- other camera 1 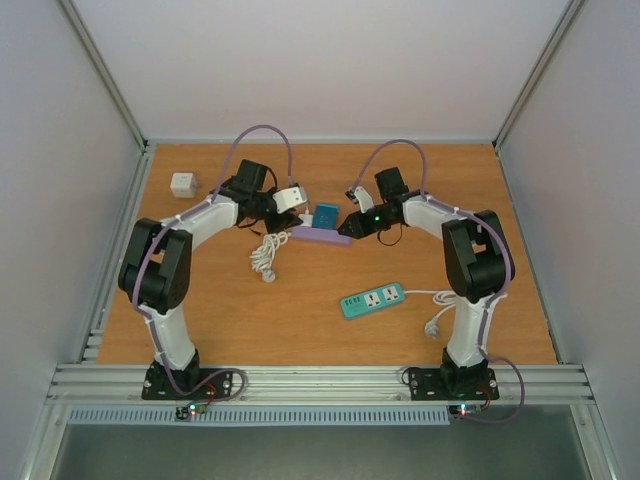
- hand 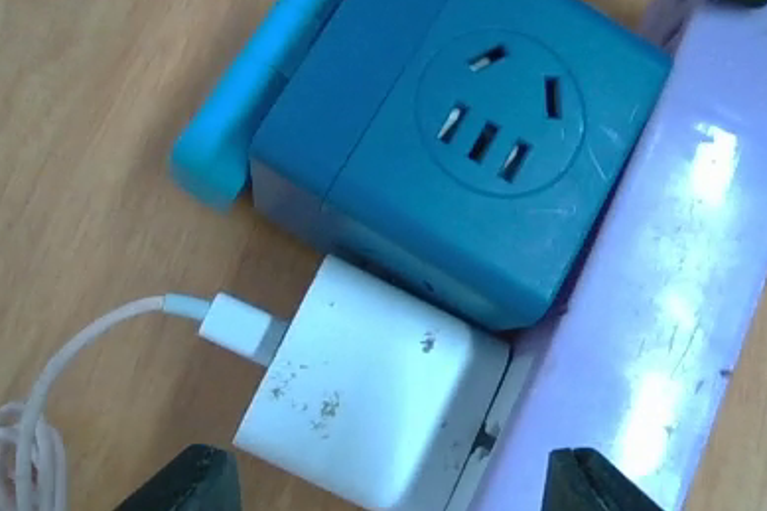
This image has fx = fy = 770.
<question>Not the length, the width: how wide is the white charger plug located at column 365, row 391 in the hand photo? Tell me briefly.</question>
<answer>Somewhere near 4.0 centimeters.</answer>
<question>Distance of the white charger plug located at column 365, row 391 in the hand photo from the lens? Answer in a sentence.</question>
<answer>It's about 14.4 centimeters away.</answer>
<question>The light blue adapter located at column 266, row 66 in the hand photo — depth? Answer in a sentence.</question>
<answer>The depth is 15.9 centimeters.</answer>
